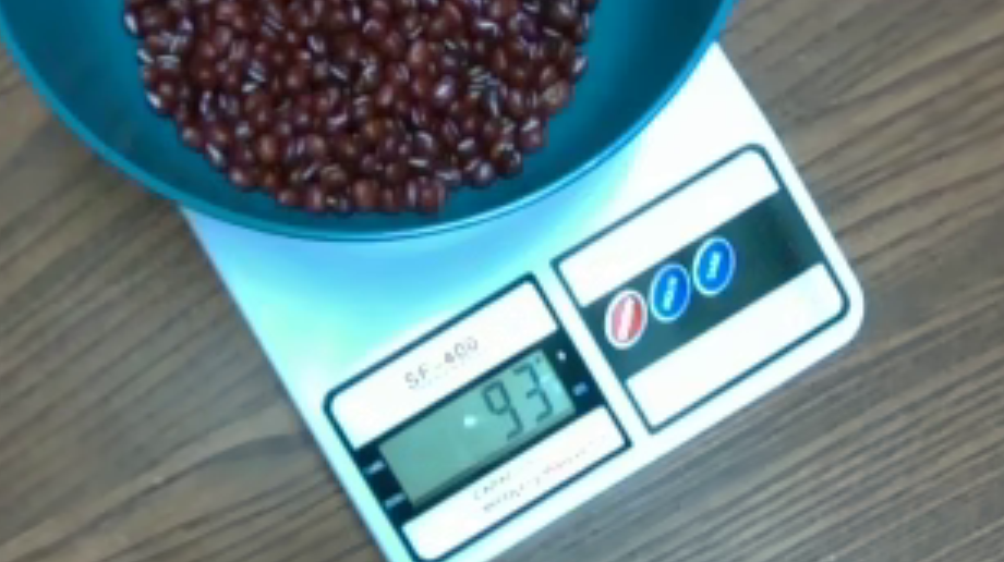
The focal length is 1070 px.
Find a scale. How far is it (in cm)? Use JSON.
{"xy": [518, 351], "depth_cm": 29.2}
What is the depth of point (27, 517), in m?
0.31
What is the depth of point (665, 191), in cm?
29.4
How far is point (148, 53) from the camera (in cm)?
26.7
